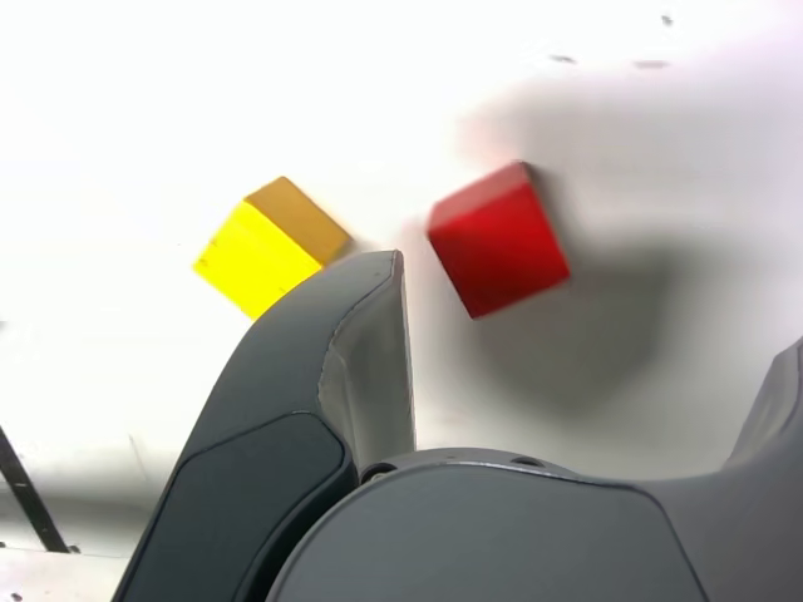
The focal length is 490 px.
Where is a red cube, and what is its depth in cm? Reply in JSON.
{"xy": [492, 237], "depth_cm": 17.3}
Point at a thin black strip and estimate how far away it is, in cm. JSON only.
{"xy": [45, 526], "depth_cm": 35.3}
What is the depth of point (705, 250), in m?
0.20
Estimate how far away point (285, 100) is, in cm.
20.0
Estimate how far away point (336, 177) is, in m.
0.21
